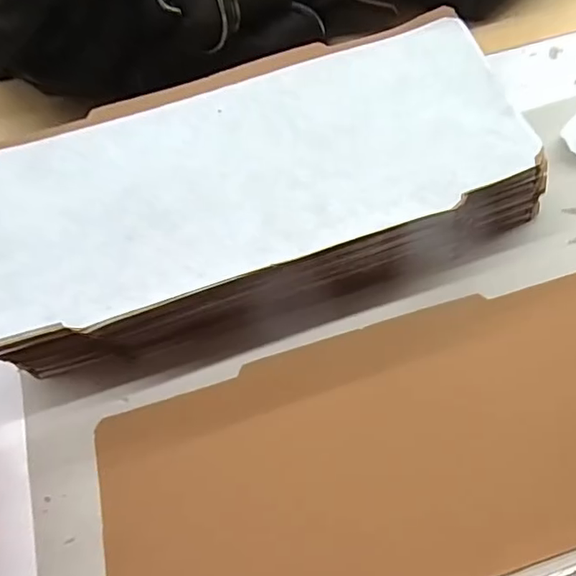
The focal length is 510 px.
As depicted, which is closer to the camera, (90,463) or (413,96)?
(90,463)

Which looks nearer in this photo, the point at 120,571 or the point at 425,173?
the point at 120,571

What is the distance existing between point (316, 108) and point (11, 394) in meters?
0.326

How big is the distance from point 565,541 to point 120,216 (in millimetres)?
402

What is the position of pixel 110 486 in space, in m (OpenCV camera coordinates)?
(-0.124, 0.142, 0.362)

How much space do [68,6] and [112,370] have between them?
30.3 cm

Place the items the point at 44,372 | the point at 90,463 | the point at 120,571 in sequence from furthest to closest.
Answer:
the point at 44,372
the point at 90,463
the point at 120,571

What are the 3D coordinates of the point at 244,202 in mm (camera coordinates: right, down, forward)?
(-30, -61, 390)

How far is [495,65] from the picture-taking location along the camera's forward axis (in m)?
0.508

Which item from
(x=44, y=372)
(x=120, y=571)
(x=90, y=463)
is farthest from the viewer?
(x=44, y=372)

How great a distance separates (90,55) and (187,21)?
0.094 metres

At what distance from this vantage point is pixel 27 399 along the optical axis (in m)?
0.410

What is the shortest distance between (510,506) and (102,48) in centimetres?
52.2

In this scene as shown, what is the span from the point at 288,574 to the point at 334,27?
0.526 meters

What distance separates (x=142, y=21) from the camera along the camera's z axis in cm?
48.9

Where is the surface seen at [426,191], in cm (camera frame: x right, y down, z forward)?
(10.3, -6.9, 37.2)

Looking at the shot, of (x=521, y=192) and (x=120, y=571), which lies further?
(x=521, y=192)

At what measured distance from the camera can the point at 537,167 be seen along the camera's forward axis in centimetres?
37.7

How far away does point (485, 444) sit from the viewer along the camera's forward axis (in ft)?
1.243

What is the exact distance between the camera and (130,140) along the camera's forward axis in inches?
17.16

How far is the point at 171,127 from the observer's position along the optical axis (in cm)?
43.6

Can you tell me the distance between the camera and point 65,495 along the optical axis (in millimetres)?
366

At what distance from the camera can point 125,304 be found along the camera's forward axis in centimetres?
36.9
